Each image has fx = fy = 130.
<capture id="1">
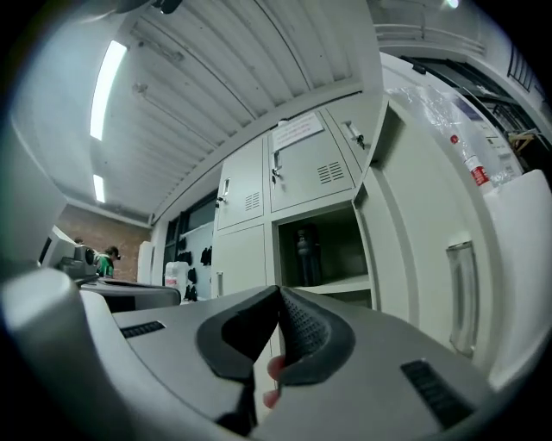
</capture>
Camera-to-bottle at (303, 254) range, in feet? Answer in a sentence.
The distance from the camera to the bottle at (303, 254) is 1.4 feet.

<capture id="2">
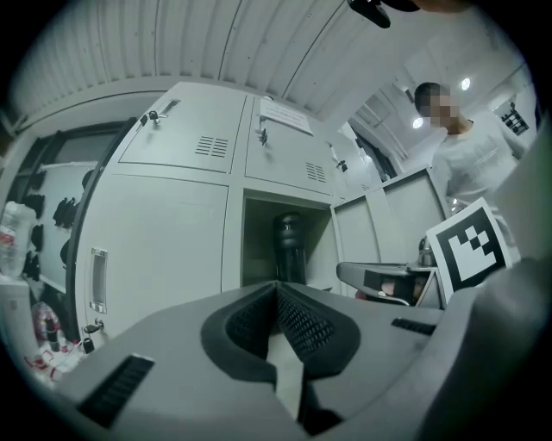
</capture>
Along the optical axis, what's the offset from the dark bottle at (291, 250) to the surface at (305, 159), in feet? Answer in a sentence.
The depth of the surface at (305, 159) minus the depth of the dark bottle at (291, 250) comes out to 0.2 feet.

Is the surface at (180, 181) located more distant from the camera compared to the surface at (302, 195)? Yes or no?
no

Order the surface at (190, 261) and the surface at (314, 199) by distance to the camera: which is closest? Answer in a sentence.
The nearer to the camera, of the surface at (190, 261) and the surface at (314, 199), is the surface at (190, 261).

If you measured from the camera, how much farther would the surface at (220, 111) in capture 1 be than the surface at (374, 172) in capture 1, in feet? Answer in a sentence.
Along the optical axis, the surface at (220, 111) in capture 1 is offset behind the surface at (374, 172) in capture 1 by 3.6 feet.

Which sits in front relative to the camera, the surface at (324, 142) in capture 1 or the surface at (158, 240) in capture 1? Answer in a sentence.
Out of the surface at (324, 142) in capture 1 and the surface at (158, 240) in capture 1, closest to the camera is the surface at (324, 142) in capture 1.

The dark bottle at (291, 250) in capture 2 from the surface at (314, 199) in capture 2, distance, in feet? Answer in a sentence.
From the dark bottle at (291, 250) in capture 2 to the surface at (314, 199) in capture 2 it is 0.5 feet.

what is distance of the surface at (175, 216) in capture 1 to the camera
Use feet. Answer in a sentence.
The z-distance from the camera to the surface at (175, 216) in capture 1 is 10.1 feet.

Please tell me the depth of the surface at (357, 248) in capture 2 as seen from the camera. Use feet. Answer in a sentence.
The distance from the camera to the surface at (357, 248) in capture 2 is 0.9 feet.

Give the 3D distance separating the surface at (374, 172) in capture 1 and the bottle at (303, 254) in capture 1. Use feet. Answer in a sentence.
Measured in 3D, the distance from the surface at (374, 172) in capture 1 to the bottle at (303, 254) in capture 1 is 1.0 feet.

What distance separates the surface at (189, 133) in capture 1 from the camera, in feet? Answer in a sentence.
From the lens, the surface at (189, 133) in capture 1 is about 4.7 feet away.

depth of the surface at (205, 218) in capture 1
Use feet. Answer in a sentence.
Along the camera's viewing axis, the surface at (205, 218) in capture 1 is 7.5 feet out.

